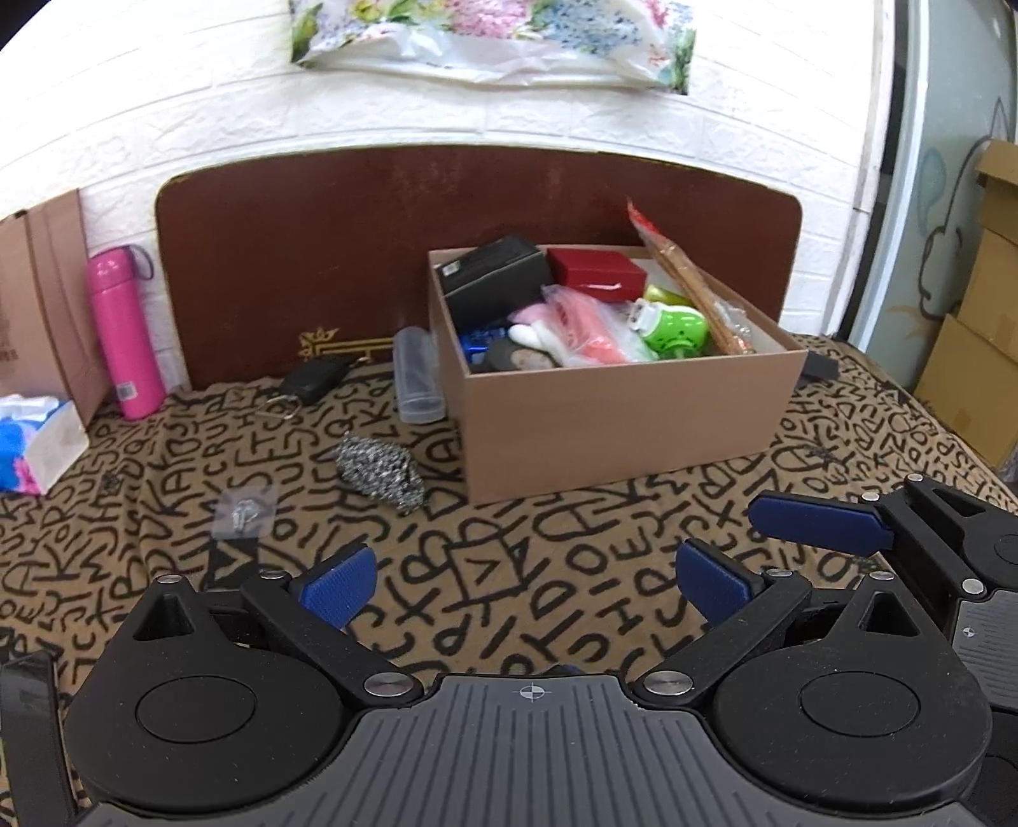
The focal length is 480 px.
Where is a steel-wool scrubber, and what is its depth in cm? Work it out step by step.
Position in the image: (379, 471)
Opposite edges: (369, 498), (396, 444)
Span in the image = √((396 - 369)² + (498 - 444)²) = 60 px
True span ≈ 4.6 cm
Distance from the camera = focal length · true span / span in the image = 480 · 4.6 / 60 = 36.8 cm
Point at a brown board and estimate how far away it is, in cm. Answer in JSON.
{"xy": [319, 255], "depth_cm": 45.9}
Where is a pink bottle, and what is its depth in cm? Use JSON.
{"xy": [125, 331], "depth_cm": 37.7}
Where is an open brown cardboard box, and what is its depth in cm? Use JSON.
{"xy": [624, 414], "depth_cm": 34.8}
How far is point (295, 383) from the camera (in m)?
0.446
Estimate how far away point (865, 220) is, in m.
0.677
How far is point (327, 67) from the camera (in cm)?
35.0
